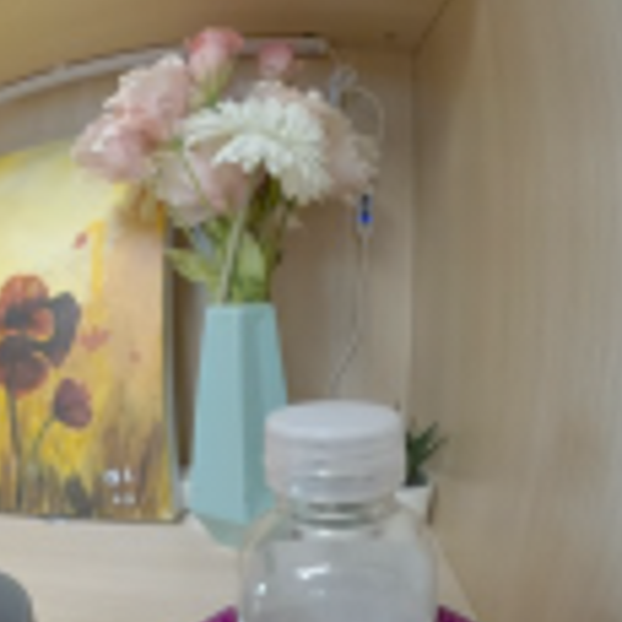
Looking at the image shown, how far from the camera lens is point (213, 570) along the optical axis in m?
0.332

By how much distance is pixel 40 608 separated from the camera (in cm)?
25.8

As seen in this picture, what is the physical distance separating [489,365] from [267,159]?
189mm

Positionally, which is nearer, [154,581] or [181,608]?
[181,608]

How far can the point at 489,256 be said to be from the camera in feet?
0.969

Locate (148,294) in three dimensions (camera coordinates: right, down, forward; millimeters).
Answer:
(-148, -20, 419)

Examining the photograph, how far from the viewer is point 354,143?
38.2cm

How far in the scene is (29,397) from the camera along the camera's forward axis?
401 millimetres

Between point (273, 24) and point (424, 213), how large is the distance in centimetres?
25.8

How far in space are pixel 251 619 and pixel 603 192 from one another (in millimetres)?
201

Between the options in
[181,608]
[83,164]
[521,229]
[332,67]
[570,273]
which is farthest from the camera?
[332,67]

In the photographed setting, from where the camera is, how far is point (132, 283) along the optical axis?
42.0 cm

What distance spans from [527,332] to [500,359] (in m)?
0.038

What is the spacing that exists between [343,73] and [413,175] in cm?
14.0

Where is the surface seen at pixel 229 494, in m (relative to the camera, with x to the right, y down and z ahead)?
(-0.063, 0.137, 0.337)

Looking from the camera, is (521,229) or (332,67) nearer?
(521,229)

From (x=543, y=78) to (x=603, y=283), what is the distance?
0.122m

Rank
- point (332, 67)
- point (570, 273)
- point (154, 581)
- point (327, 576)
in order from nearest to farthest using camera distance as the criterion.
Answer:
point (327, 576)
point (570, 273)
point (154, 581)
point (332, 67)

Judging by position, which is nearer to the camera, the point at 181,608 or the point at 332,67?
the point at 181,608

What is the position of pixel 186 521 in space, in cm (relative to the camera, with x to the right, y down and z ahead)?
(-12.2, 19.6, 41.0)

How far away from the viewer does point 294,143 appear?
299mm

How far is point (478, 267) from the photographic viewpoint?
0.315m

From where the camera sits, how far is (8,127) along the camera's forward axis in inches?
18.56
